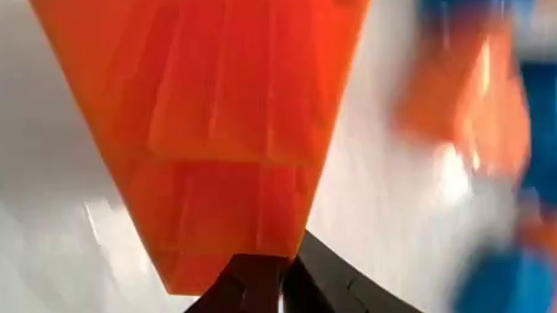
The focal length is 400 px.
Query: Please estimate how far the point at column 516, row 297 lies from the point at column 323, row 249. Measure in centimeters. Roughly is fine.
Result: 21
Query: How far from the camera would you say the point at column 428, row 283 is, in centimeters? Roughly is fine.
Result: 24
Query: From the viewpoint of this shot, is the point at column 516, row 297 under 38 centimeters away?
Result: Yes.
Query: How far do you reckon the point at column 135, row 273 is from the point at column 296, row 239, in centimeters? Roughly is fine.
Result: 8
Query: What distance separates the point at column 135, row 273 from the camera, in centimeters? Roughly is fine.
Result: 13
Query: depth from camera for the point at column 390, row 189
Measure in centimeters. Roughly is fine.
Result: 20
Query: From where the camera stands, is the point at column 318, row 121 or the point at column 323, row 249 closer?
Result: point at column 318, row 121
